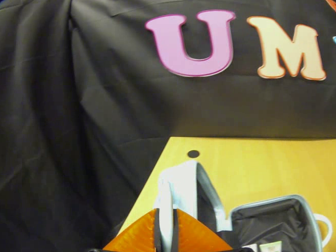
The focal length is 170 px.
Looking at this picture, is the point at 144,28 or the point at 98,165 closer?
the point at 144,28

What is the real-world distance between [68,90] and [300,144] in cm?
109.6

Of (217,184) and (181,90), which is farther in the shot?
(181,90)

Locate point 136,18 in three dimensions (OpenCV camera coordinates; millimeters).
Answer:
(-122, -483, 504)

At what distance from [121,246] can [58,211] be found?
0.65m

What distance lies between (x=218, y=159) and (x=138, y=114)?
0.43 metres

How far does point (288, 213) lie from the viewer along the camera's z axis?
0.972 feet

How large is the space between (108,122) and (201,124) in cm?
45.0

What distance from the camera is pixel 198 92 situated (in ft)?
2.06

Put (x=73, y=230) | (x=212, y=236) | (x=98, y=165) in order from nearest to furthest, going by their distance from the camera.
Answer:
(x=212, y=236) < (x=73, y=230) < (x=98, y=165)

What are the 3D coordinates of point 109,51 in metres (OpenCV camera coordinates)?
(-0.244, -0.368, 0.600)

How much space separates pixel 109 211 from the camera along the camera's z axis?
0.74 m

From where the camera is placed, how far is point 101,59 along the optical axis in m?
0.63

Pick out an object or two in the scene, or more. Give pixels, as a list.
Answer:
- lid [176, 184]

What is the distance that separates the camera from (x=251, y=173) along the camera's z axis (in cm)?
50.1

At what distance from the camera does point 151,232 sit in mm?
88

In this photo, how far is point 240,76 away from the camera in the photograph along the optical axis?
1.784ft

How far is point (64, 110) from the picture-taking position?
602 mm
